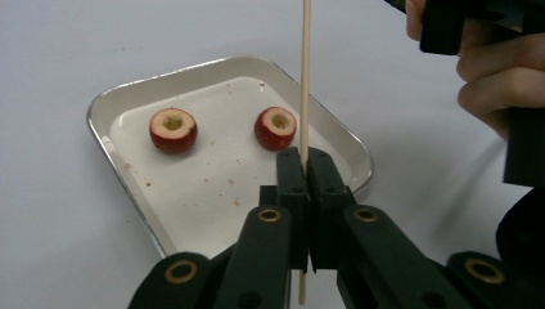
(1) Say someone nudges the fruit at pixel 172,125 straight away from the middle of the picture. Would it slide left or right?
Solution: Left.
(2) Suppose the image is mirrored so that its top and bottom trade places. Is the fruit at pixel 172,125 then on the left or right side?
Solution: Left.
